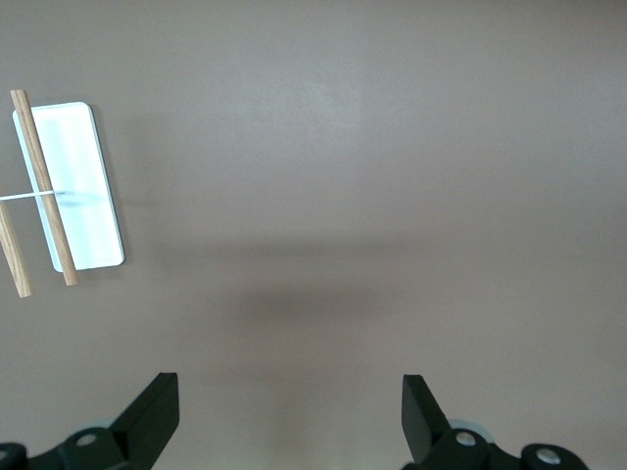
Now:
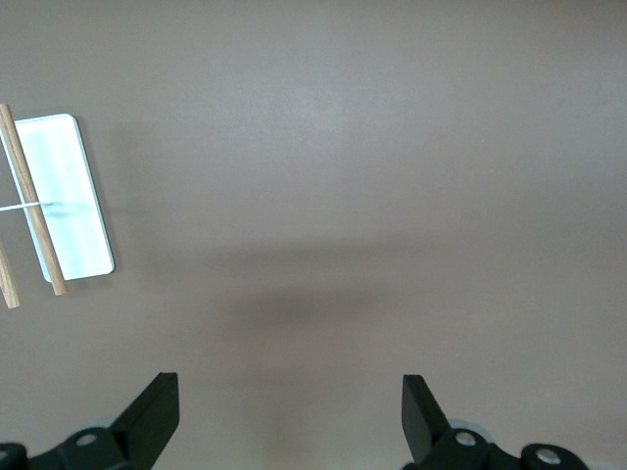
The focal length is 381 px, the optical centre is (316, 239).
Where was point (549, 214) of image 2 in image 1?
[564, 220]
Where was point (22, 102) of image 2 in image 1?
[36, 88]
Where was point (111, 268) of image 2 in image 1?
[121, 260]
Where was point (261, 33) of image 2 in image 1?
[281, 27]
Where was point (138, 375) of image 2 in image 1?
[144, 368]
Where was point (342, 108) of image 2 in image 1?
[360, 106]
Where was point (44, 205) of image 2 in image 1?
[57, 193]
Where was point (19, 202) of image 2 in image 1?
[30, 190]
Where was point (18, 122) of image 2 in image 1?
[34, 109]
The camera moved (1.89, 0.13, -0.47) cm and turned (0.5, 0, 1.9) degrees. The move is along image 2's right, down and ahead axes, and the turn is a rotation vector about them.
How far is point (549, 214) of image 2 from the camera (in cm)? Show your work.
Same point in image 1: (564, 220)
Lens distortion: small
With the camera's turn undone = (564, 220) rotated by (-0.5, 0, -1.9) degrees = (563, 215)
Disparity in x = 563 − 549 = 14 px
Pixels from centre = 563 − 316 = 247 px
Depth = (focal length × move right − pixels from centre × move ahead) ÷ disparity = (381 × 1.89 − 247 × (-0.47)) ÷ 14 = (720.09 − (-116.09)) ÷ 14 = 836.18 ÷ 14 = 59.7 cm
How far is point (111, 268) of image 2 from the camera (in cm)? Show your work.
Same point in image 1: (121, 260)
Lens distortion: small
With the camera's turn undone = (121, 260) rotated by (-0.5, 0, -1.9) degrees = (122, 270)
Disparity in x = 122 − 111 = 11 px
Pixels from centre = 122 − 316 = -194 px
Depth = (focal length × move right − pixels from centre × move ahead) ÷ disparity = (381 × 1.89 − (-194) × (-0.47)) ÷ 11 = (720.09 − 91.18) ÷ 11 = 628.91 ÷ 11 = 57.2 cm
